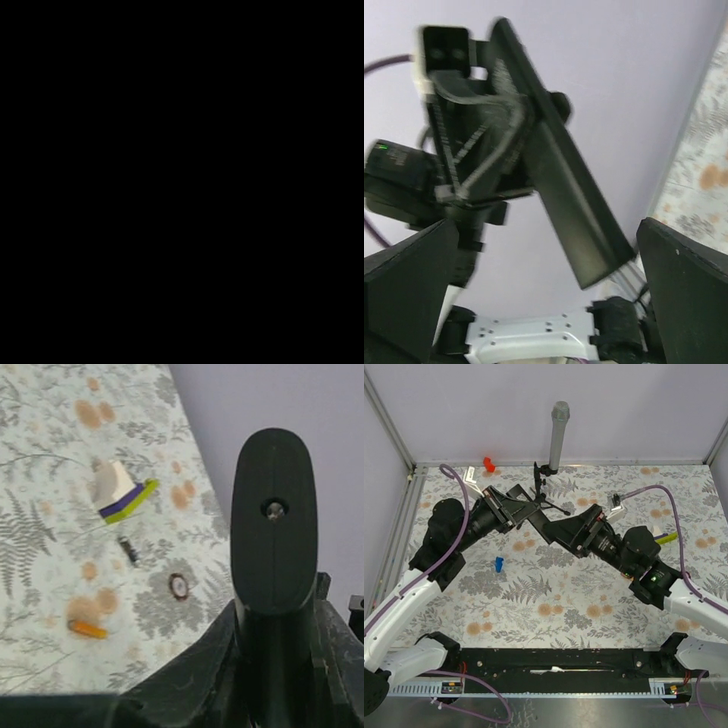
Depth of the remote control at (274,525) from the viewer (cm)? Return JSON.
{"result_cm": 8.2}
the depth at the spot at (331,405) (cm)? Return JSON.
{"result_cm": 77.3}
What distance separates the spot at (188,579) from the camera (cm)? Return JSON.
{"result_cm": 73.6}
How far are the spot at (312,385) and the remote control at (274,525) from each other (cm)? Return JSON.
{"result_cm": 77.1}
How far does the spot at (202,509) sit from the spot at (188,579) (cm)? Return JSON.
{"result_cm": 13.9}
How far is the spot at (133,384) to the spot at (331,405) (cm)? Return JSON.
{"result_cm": 30.5}
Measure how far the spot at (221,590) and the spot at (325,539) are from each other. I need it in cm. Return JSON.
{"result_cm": 19.4}
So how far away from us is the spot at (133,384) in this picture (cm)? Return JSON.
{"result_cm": 78.1}
